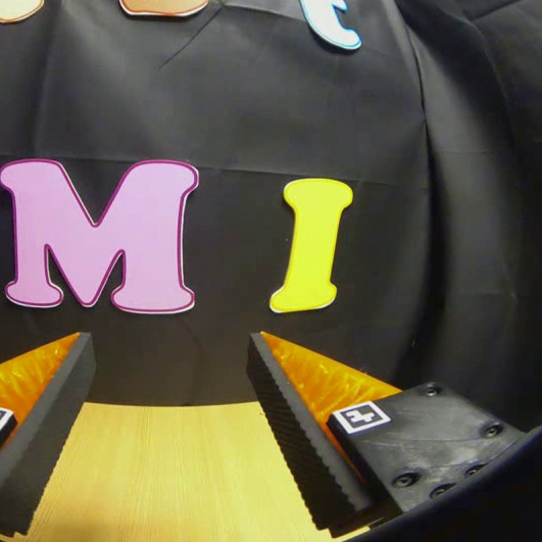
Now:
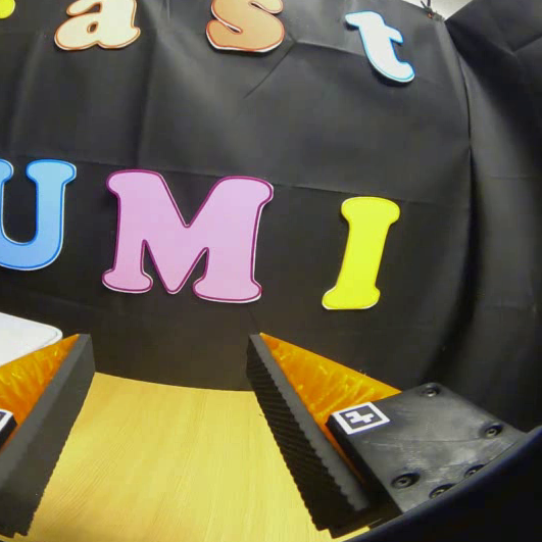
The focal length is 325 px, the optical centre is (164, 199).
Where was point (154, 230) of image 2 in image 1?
[57, 231]
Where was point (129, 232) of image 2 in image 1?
[28, 235]
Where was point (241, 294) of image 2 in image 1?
[170, 302]
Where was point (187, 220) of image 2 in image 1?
[95, 217]
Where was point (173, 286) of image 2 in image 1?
[87, 297]
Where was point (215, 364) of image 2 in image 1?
[154, 380]
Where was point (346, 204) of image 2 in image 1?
[289, 188]
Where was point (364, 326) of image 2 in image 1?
[321, 327]
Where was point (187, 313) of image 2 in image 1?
[109, 328]
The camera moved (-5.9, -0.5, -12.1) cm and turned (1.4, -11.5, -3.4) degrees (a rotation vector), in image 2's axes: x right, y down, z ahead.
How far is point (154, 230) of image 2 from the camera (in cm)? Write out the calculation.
Match in image 1: (57, 231)
Lens distortion: too large to triangulate
Depth ≈ 69.4 cm
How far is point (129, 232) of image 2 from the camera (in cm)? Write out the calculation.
Match in image 1: (28, 235)
Lens distortion: too large to triangulate
Depth ≈ 70.1 cm
